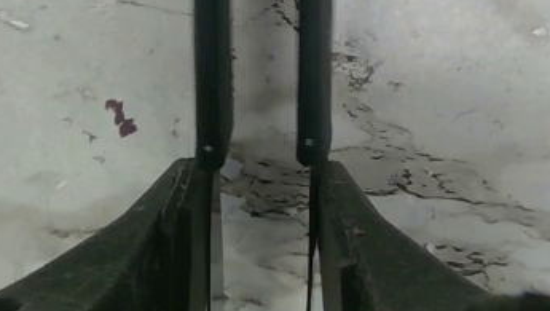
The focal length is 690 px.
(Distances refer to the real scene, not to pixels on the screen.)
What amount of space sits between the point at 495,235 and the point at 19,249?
0.118 meters

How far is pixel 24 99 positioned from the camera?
15.7 centimetres

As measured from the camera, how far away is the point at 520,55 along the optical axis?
15.4cm

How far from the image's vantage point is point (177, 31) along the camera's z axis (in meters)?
0.150

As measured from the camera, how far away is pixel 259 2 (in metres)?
0.148

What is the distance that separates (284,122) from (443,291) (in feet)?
0.277

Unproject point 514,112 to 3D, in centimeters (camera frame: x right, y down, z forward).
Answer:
(5.6, -1.0, 16.0)

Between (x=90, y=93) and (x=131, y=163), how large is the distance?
0.019m

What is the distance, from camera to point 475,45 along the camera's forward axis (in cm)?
15.3

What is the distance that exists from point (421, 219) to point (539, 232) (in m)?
0.031

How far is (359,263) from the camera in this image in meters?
0.090

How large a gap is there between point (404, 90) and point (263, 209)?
0.045 m

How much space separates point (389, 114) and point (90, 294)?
9.6cm

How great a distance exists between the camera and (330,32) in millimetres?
151

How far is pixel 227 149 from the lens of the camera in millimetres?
163

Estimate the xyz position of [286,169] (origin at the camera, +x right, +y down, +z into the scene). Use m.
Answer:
(0.003, 0.003, 0.166)

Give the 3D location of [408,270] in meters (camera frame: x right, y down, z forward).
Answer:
(0.017, 0.014, 0.089)

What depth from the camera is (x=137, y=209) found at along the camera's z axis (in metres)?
0.115
